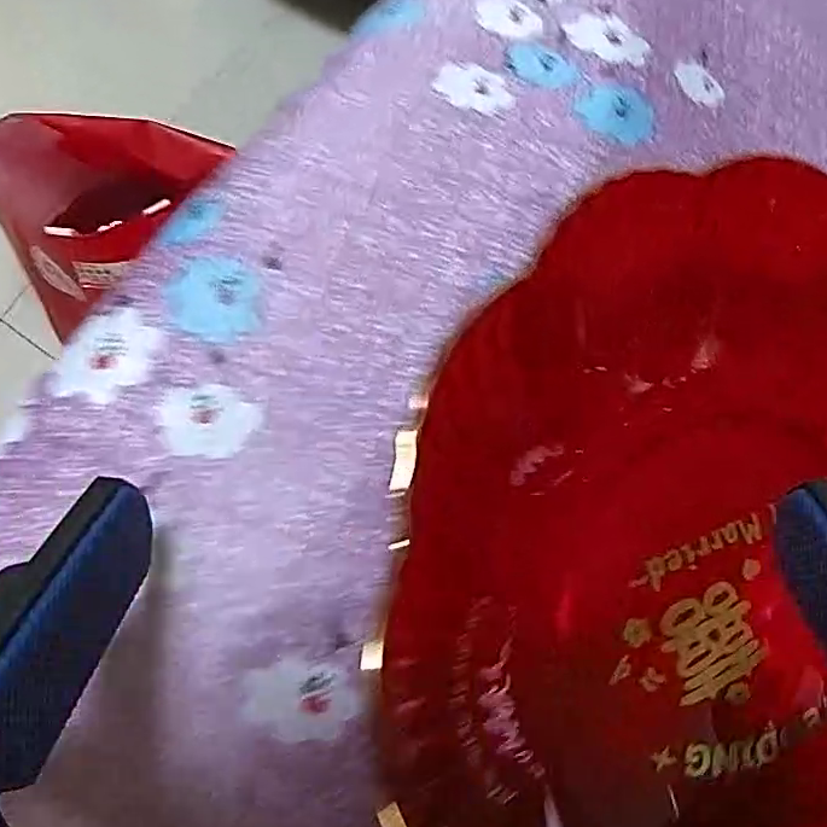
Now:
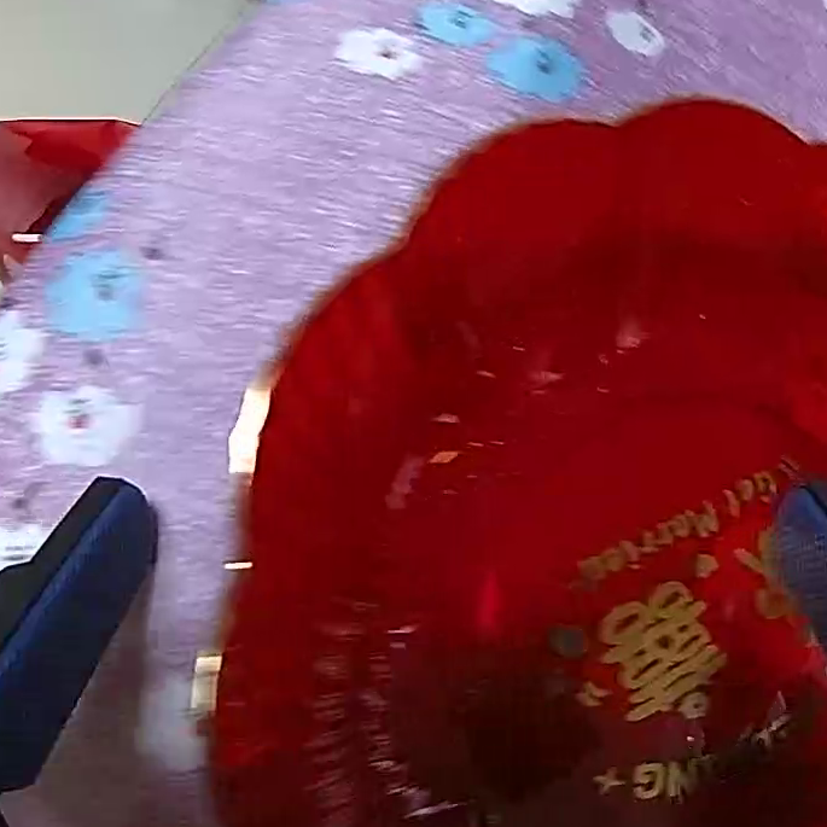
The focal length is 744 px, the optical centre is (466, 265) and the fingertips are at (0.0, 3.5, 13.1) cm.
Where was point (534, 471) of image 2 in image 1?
[614, 478]
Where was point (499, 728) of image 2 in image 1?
[575, 706]
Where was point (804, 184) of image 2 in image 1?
out of view
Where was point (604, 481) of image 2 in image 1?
[669, 490]
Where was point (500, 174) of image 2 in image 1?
[606, 215]
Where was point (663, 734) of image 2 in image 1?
[710, 718]
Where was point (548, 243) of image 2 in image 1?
[645, 276]
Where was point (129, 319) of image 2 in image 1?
[250, 323]
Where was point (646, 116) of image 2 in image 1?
[723, 169]
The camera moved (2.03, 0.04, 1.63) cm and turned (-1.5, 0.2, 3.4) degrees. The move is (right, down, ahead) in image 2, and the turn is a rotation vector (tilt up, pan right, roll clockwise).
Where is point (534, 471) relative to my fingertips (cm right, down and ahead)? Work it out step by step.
In image 1: (614, 478)
Lens distortion: small
Without the rotation = (614, 478) rotated by (1.5, -0.2, -3.4) degrees = (622, 448)
Disparity in x = 622 - 534 = 88 px
Pixels from centre = 622 - 466 = 156 px
Depth = (focal length * move right - pixels from centre * move ahead) / disparity = (744 * 2.03 - 156 * 1.63) / 88 = (1510.32 - 254.28) / 88 = 1256.04 / 88 = 14.3 cm
Right of the camera = (x - centre x) * depth / focal length = (534 - 466) * 14.3 / 744 = 1.3 cm
Down from the camera = (y - centre y) * depth / focal length = (471 - 265) * 14.3 / 744 = 4.0 cm
Offset = (right, down, depth) - fingertips = (1.3, 4.0, 14.3) - (0.0, 3.5, 13.1) = (1.3, 0.5, 1.2) cm
Between the fingers? maybe
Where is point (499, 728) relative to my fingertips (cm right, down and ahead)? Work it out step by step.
In image 1: (575, 706)
Lens distortion: too large to triangulate
Estimated depth ≈ 11.5 cm
Right of the camera ≈ 0.6 cm
Down from the camera ≈ 8.3 cm
Offset = (right, down, depth) - fingertips = (0.6, 8.3, 11.5) - (0.0, 3.5, 13.1) = (0.6, 4.8, -1.6) cm
Between the fingers? no
